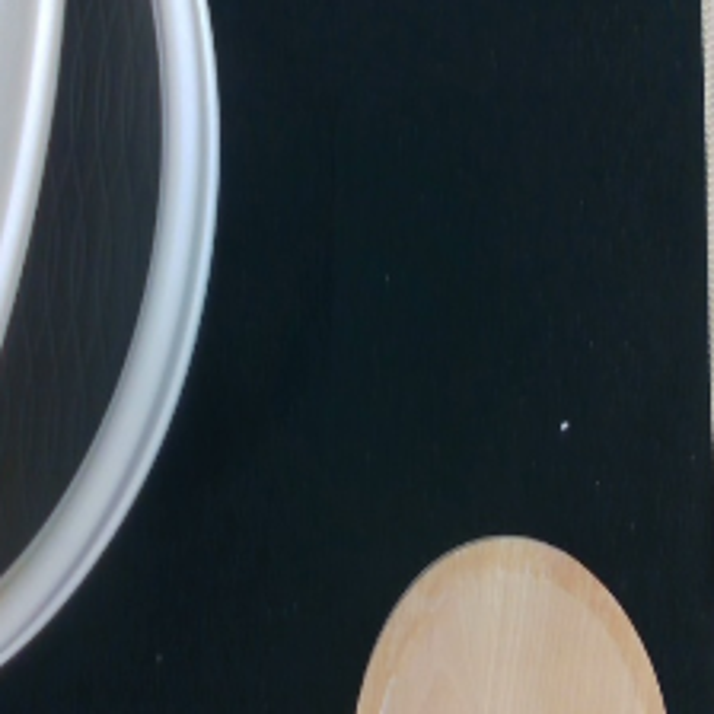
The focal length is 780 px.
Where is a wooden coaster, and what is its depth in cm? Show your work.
Position in the image: (511, 639)
Edges: (384, 624), (632, 624)
Apparent size = 632 - 384 = 248 px
Actual size ≈ 9.8 cm
Depth = focal length * actual size / apparent size = 780 * 9.8 / 248 = 30.8 cm
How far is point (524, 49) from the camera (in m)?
0.319
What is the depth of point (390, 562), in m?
0.314
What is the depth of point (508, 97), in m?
0.319
